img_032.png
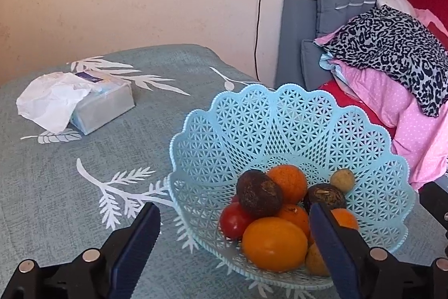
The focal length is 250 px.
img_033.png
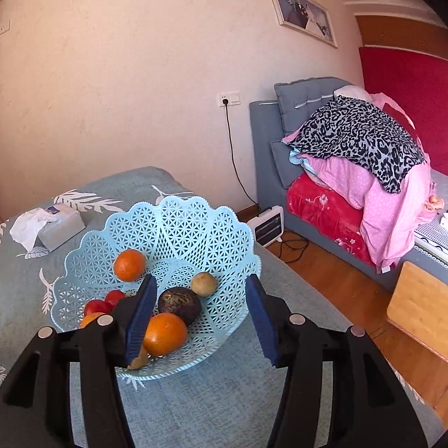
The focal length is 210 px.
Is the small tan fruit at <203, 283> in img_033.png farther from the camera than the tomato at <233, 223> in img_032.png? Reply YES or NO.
YES
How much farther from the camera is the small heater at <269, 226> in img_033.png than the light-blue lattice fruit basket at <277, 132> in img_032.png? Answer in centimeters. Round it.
101 cm
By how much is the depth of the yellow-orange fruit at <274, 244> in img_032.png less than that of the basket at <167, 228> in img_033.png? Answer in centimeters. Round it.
13 cm
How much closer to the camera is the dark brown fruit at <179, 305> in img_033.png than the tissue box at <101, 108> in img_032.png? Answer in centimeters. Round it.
10 cm
